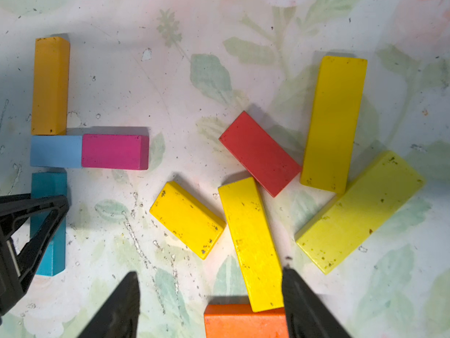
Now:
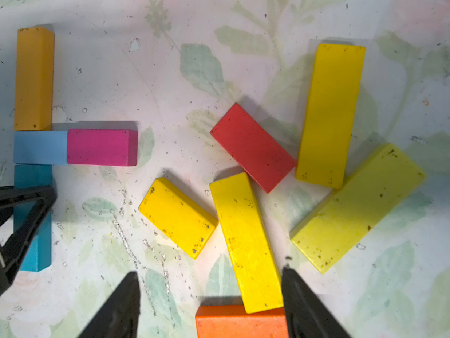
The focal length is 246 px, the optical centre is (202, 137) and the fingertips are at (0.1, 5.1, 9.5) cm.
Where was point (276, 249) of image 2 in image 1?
[281, 250]
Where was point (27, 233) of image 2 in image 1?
[42, 242]
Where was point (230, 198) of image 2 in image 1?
[238, 202]
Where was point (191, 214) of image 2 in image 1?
[200, 216]
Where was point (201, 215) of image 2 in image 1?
[209, 217]
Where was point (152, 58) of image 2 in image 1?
[163, 67]
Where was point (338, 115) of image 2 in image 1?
[341, 123]
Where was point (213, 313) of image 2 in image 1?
[220, 311]
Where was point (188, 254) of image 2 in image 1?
[197, 254]
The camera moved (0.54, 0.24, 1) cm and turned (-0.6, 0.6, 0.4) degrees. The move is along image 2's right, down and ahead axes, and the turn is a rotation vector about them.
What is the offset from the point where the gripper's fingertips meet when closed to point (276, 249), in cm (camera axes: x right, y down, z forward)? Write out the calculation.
Match in image 1: (281, 250)
Lens distortion: small
Corrected for the turn = (281, 250) rotated by (0.6, -0.6, -0.4) degrees = (279, 246)
Disparity in x = 279 - 276 = 3 px, too small to triangulate
Depth ≈ 18.5 cm
Right of the camera ≈ 5.6 cm
Down from the camera ≈ 7.8 cm
Offset = (right, down, depth) - fingertips = (5.6, 7.8, 18.5) - (0.1, 5.1, 9.5) = (5.5, 2.7, 9.0) cm
Between the fingers? no
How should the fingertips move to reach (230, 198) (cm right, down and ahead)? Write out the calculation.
Match in image 1: (238, 202)
Lens distortion: small
Corrected for the turn = (238, 202) rotated by (0.6, -0.6, -0.4) degrees = (236, 199)
Disparity in x = 236 - 230 = 6 px, too small to triangulate
Depth ≈ 18.1 cm
Right of the camera ≈ 2.1 cm
Down from the camera ≈ 4.2 cm
Offset = (right, down, depth) - fingertips = (2.1, 4.2, 18.1) - (0.1, 5.1, 9.5) = (2.0, -0.9, 8.6) cm
Between the fingers? no
